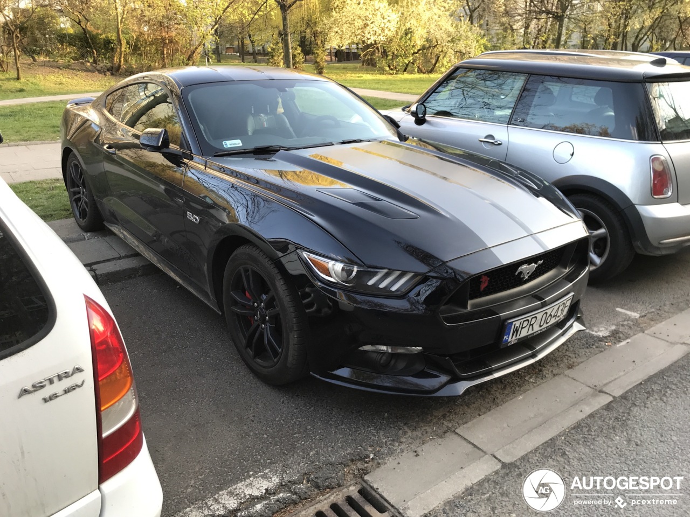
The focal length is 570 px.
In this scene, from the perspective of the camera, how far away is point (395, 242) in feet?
8.50

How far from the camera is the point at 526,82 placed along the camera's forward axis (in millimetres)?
4934

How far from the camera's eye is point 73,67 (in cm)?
2283

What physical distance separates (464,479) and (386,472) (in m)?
0.34

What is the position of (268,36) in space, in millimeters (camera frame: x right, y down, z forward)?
(-4279, -12386, 31672)

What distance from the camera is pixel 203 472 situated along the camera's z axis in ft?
8.29

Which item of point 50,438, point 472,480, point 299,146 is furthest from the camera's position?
point 299,146

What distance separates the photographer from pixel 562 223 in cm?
306

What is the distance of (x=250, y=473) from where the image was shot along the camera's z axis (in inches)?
99.0

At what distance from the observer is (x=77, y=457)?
1.46 metres

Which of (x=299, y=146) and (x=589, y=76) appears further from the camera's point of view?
(x=589, y=76)

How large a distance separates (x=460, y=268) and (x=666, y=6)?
3016 cm

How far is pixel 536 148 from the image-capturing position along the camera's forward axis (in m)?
4.66

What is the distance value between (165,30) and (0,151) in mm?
14903

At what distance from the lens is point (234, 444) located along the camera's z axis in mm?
2701

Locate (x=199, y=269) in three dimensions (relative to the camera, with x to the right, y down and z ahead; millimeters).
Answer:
(-881, 64, 3449)

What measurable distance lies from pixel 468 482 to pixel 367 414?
0.65 meters

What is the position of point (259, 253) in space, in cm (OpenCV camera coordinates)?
(-44, -3, 288)

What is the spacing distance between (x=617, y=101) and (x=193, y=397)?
12.0 feet

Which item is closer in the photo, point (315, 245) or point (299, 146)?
point (315, 245)

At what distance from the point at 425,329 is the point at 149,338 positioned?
202 cm

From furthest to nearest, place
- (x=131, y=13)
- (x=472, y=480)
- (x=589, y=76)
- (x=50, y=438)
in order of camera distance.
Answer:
(x=131, y=13)
(x=589, y=76)
(x=472, y=480)
(x=50, y=438)

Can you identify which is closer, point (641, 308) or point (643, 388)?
point (643, 388)
